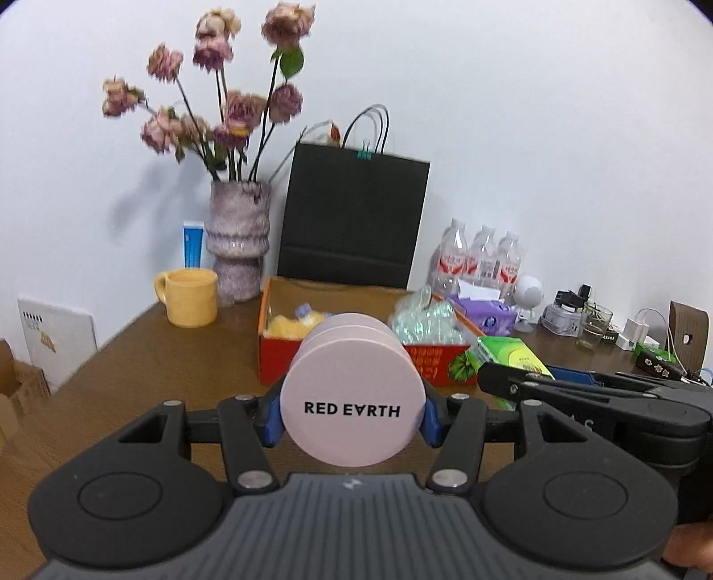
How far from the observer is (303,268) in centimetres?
63.2

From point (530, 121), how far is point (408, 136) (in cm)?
32.6

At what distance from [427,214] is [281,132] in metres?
0.376

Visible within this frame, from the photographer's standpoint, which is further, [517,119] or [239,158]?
[517,119]

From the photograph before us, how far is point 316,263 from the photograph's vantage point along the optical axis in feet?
2.069

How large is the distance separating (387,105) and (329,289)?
0.427 meters

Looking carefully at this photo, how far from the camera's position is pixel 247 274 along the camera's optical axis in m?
0.656

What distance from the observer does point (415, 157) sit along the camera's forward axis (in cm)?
68.5

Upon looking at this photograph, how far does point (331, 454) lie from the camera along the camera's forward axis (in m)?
0.118

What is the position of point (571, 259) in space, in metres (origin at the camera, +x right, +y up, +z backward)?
(0.608, 0.115, -0.781)

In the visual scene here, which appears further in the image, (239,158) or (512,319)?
(512,319)

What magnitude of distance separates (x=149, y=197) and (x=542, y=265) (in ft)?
3.367

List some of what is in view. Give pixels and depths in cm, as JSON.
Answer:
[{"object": "pink Red Earth jar", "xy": [351, 401], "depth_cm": 11.5}]

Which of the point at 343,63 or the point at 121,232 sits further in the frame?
the point at 121,232

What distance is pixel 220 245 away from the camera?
60.4 centimetres

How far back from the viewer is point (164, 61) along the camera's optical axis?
38.8 centimetres

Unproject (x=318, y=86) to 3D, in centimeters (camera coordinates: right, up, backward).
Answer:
(-7.7, 46.9, -61.9)

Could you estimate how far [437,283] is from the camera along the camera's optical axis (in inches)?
29.23
